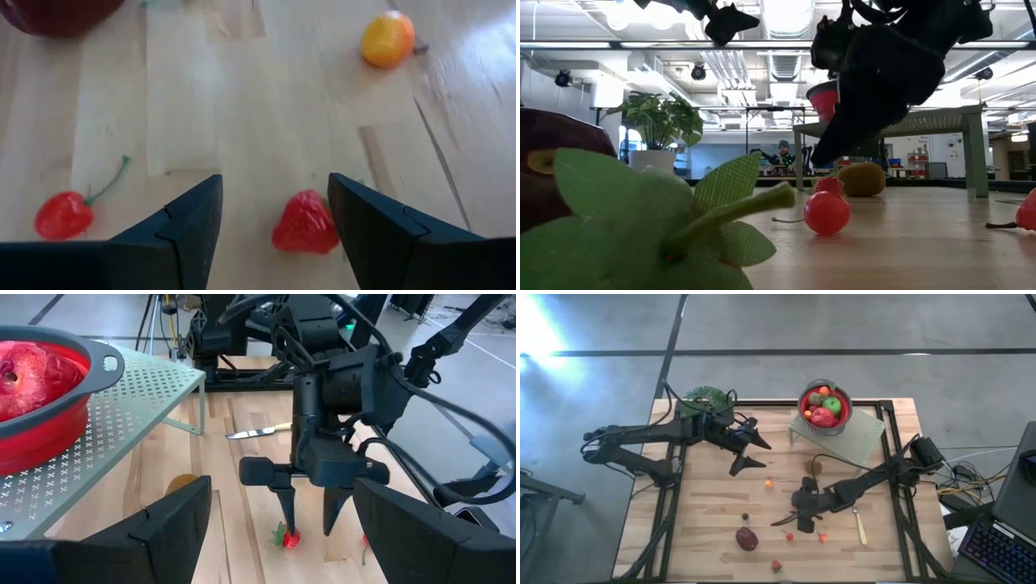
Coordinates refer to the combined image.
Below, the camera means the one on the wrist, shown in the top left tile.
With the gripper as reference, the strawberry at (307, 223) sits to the right.
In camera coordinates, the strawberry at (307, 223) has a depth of 12.2 cm.
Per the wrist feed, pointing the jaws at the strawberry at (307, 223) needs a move down.
